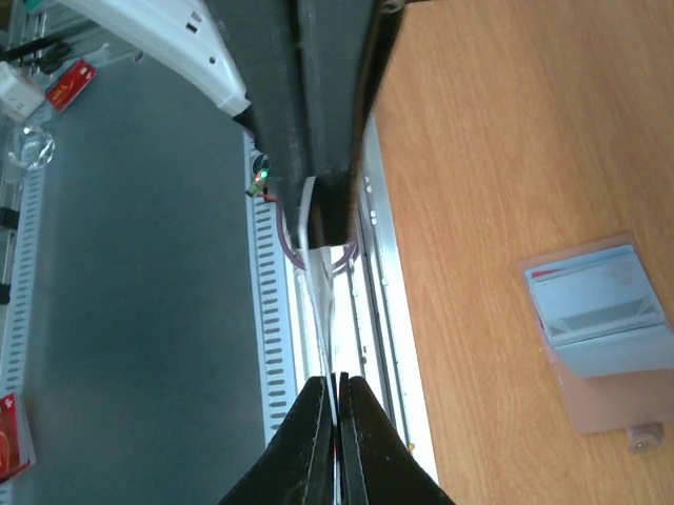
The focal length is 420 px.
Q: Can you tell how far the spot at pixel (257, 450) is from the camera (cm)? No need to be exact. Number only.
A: 42
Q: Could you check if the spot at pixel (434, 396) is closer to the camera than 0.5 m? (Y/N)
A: Y
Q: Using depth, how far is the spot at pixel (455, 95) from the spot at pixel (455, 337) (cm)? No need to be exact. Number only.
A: 27
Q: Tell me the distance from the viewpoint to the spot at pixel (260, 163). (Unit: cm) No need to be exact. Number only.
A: 52
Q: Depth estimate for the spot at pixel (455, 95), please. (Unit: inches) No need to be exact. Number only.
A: 19
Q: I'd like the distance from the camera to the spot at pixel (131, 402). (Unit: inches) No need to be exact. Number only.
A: 19
